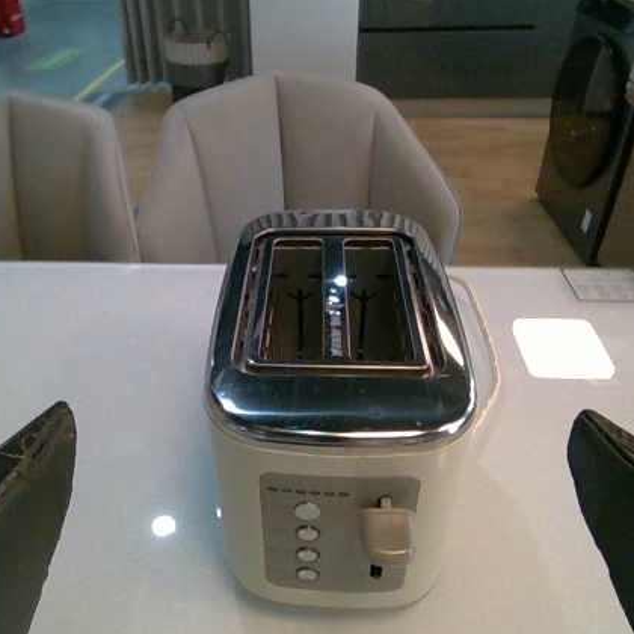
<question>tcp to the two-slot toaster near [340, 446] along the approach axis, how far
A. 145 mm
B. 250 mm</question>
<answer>A</answer>
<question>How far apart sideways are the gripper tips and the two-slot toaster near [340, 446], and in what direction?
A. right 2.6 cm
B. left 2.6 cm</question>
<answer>A</answer>
